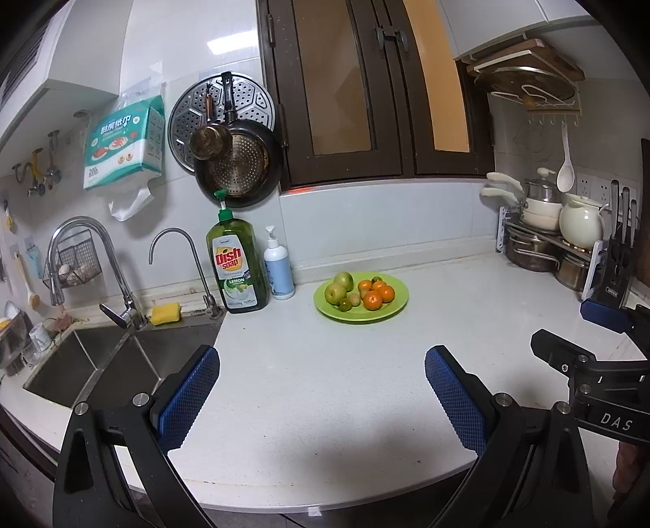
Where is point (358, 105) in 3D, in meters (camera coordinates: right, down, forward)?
(0.106, -0.505, 0.610)

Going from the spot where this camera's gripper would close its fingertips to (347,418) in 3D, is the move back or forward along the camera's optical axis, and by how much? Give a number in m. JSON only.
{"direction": "forward", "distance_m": 0.174}

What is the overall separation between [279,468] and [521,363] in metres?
0.416

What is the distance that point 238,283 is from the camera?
560 mm

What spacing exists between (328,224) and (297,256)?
12.4 cm

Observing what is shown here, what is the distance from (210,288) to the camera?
67.9 centimetres

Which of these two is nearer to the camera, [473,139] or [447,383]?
[447,383]

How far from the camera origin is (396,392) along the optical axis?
332 millimetres

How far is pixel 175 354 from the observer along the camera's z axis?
531 millimetres

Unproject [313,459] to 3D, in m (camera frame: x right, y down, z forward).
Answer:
(-0.011, 0.229, 0.250)

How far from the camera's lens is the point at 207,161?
0.510 meters

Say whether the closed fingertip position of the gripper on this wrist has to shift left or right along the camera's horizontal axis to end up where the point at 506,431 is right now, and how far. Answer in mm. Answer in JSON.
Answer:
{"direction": "right", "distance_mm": 56}

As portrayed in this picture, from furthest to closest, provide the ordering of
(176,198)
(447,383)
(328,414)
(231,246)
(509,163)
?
(509,163)
(176,198)
(231,246)
(328,414)
(447,383)

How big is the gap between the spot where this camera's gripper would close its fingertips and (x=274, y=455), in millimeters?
243

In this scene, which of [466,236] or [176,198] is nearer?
[176,198]

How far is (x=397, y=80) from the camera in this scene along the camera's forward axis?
56.4 centimetres

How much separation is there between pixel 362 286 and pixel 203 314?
1.437ft

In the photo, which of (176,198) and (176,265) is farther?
(176,265)

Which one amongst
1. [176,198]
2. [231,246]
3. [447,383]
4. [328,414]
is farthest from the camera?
[176,198]

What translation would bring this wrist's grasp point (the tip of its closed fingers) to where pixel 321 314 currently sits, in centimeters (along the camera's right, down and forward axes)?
(-0.2, 5.1, 42.4)

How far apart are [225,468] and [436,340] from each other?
0.406 meters

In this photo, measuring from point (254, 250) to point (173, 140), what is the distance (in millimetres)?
388

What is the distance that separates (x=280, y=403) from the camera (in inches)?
13.42

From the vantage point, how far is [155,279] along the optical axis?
26.06 inches

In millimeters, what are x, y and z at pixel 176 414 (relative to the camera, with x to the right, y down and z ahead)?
(-51, 48, 67)

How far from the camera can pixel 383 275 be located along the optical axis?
2.114 ft

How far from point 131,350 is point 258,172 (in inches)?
23.95
